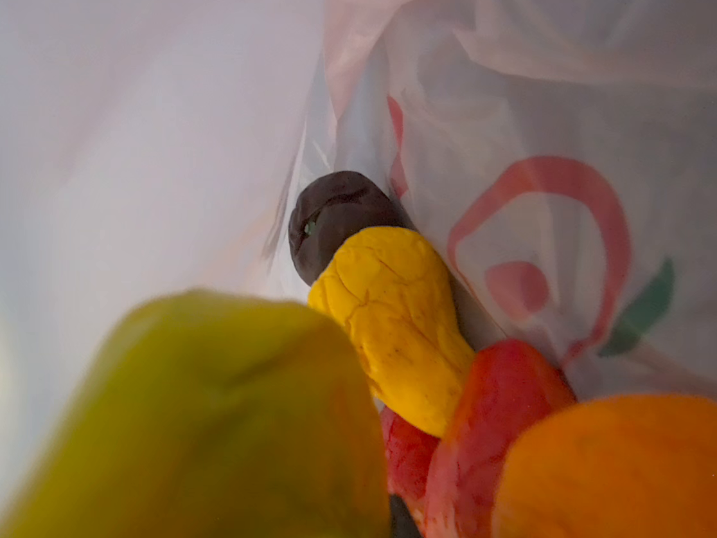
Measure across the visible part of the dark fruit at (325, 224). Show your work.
Physical span ≈ 5.5 cm
Edges: (289, 246), (382, 192)
Span in the image = √((382 − 289)² + (246 − 192)²) = 108 px
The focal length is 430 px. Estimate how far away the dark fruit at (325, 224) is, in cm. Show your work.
Depth = focal length × physical span / span in the image = 430 × 5.5 / 108 = 21.9 cm
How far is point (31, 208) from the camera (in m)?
0.515
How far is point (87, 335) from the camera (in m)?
0.562
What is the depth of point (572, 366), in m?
0.120
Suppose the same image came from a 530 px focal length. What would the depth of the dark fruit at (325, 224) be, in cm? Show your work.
Depth = focal length × physical span / span in the image = 530 × 5.5 / 108 = 27.0 cm
